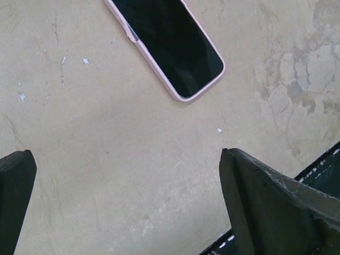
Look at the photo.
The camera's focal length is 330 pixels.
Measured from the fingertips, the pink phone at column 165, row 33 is two hundred twenty-nine millimetres away.
